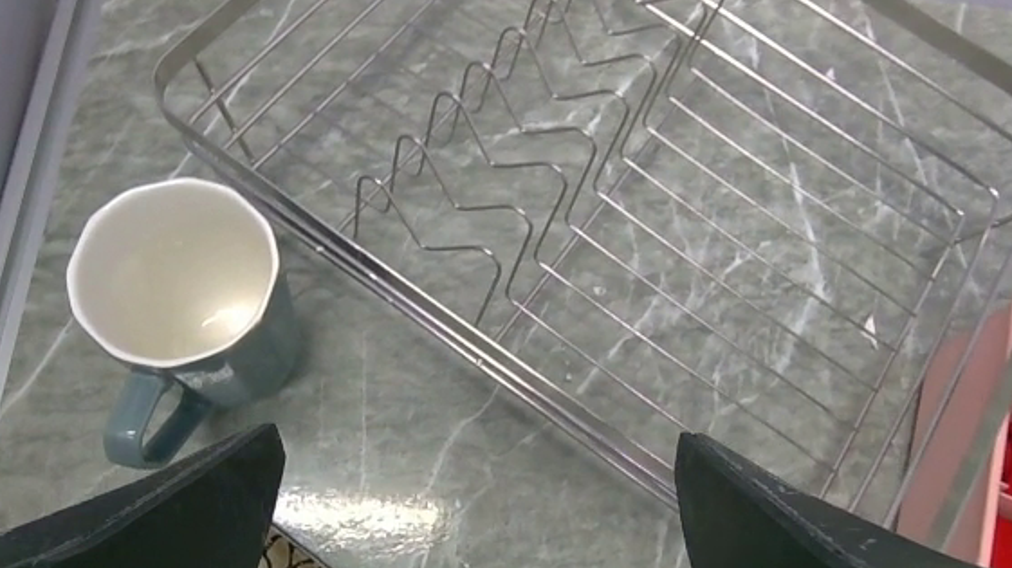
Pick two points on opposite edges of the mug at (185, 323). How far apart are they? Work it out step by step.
Real size ~ 10.8 cm
Edge pixels: (152, 184), (207, 411)
Size in pixels = sqrt((207 - 152)**2 + (411 - 184)**2) = 234 px
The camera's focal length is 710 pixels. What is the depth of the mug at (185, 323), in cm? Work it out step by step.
Distance from the camera = focal length * real size / size in pixels = 710 * 10.8 / 234 = 32.8 cm
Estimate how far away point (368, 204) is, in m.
0.432
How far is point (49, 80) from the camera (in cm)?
44.2
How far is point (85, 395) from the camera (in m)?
0.375
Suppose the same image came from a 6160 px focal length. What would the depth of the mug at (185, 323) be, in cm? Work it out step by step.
Distance from the camera = focal length * real size / size in pixels = 6160 * 10.8 / 234 = 284.3 cm
